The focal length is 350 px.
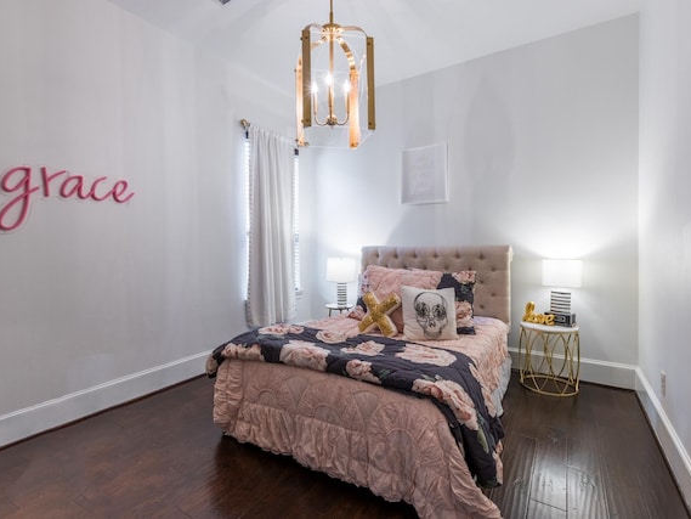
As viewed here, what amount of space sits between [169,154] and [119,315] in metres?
1.42

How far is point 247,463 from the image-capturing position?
1987 mm

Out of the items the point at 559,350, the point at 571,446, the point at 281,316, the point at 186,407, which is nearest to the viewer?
the point at 571,446

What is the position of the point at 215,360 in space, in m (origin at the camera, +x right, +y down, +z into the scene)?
(-0.85, 0.66, 2.27)

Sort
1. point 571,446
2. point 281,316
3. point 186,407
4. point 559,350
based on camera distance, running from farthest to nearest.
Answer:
1. point 281,316
2. point 559,350
3. point 186,407
4. point 571,446

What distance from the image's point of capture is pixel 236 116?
144 inches

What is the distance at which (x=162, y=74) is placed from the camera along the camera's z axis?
2985 millimetres

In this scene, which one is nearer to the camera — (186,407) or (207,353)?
(186,407)

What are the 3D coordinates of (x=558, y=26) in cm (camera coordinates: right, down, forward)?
(179, -197, 301)

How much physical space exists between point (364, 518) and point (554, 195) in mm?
2941

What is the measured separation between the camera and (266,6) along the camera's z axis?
2686 millimetres

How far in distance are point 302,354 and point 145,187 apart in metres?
2.06

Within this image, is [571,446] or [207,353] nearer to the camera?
[571,446]

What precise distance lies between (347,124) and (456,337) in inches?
61.8

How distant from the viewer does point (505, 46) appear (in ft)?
10.8

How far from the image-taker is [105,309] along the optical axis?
8.67 feet

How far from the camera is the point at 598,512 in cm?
161

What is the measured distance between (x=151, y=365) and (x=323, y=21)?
10.5ft

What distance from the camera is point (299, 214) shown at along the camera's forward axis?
443cm

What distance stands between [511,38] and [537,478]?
340 cm

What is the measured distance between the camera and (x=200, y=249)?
10.9ft

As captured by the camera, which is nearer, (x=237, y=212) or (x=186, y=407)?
(x=186, y=407)

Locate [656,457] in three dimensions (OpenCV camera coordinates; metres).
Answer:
(1.73, 1.11, 2.01)
